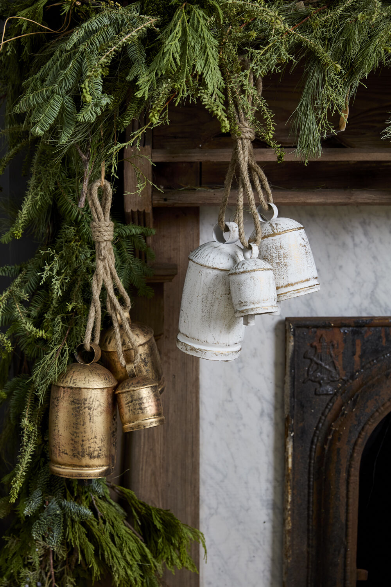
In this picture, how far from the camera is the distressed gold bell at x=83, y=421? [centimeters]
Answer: 84.1 centimeters
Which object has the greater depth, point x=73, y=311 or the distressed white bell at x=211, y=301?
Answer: Point x=73, y=311
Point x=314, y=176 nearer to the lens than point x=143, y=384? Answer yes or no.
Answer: No
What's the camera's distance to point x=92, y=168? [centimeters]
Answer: 90.6 centimeters
